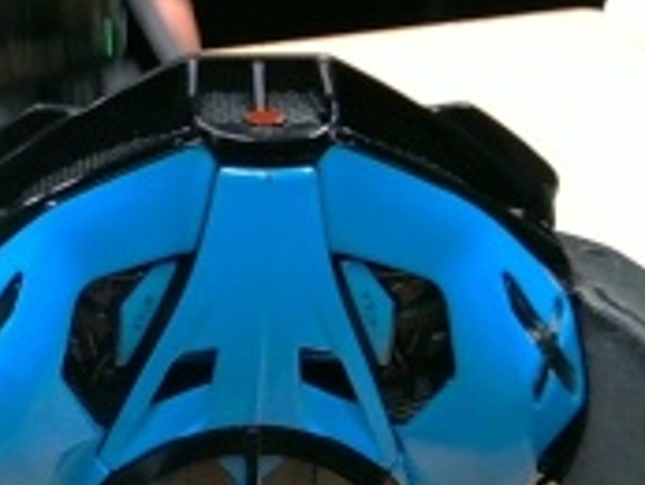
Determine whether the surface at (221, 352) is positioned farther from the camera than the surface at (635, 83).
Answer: No.
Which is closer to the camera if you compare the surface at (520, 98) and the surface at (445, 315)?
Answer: The surface at (445, 315).
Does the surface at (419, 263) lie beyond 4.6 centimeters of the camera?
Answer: Yes.
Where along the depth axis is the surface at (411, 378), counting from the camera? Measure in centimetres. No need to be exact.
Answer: 8 centimeters.
